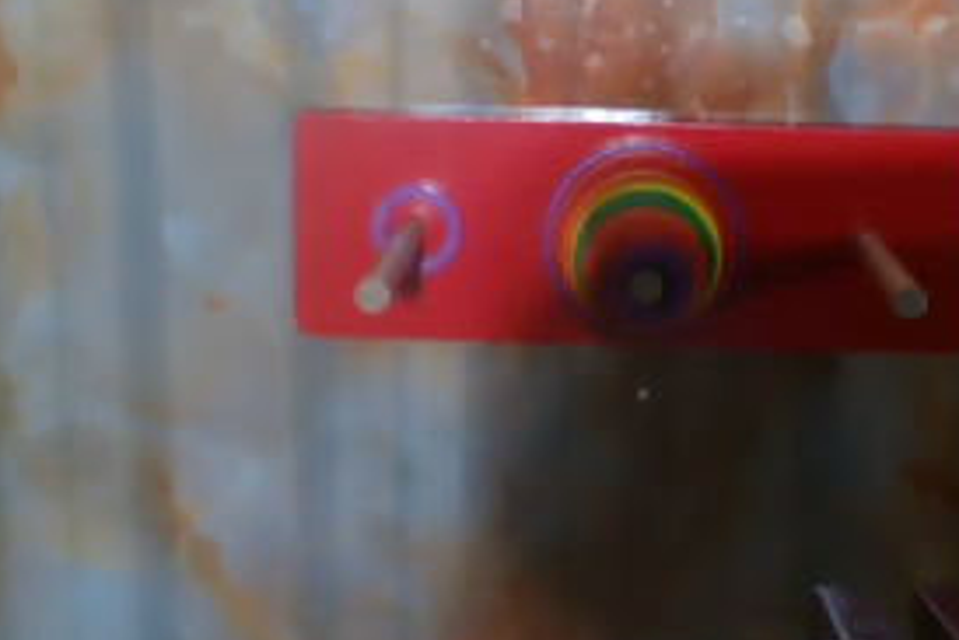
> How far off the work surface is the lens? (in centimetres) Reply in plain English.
The camera is at 41.0 centimeters.
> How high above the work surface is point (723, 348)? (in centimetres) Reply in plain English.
Its height is 0.0 centimeters.
